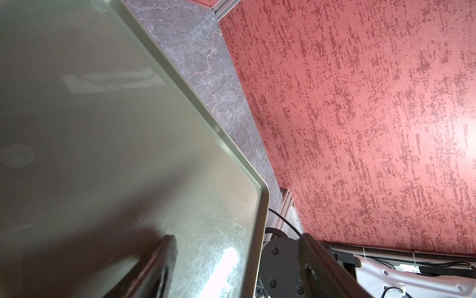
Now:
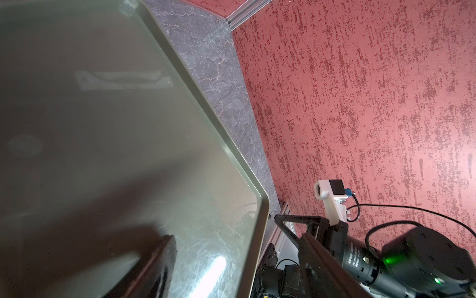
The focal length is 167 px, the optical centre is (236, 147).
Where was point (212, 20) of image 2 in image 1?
[197, 11]
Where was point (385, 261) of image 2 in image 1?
moved
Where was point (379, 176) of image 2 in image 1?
[377, 155]
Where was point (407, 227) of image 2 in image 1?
[406, 202]
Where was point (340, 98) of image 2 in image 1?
[334, 81]
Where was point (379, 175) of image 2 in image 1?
[377, 153]
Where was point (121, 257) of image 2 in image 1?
[121, 262]
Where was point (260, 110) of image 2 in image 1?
[254, 100]
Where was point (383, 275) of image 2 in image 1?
moved
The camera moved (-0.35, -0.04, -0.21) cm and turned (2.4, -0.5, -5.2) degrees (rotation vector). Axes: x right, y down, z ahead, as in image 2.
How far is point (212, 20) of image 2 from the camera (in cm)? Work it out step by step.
Same point in image 1: (197, 11)
Lens distortion: small, but non-square pixels can throw off triangulation
Depth by eye ≈ 52.2 cm
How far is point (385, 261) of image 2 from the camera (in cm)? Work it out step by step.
Same point in image 1: it moved, so can't triangulate
Depth by eye ≈ 24.8 cm
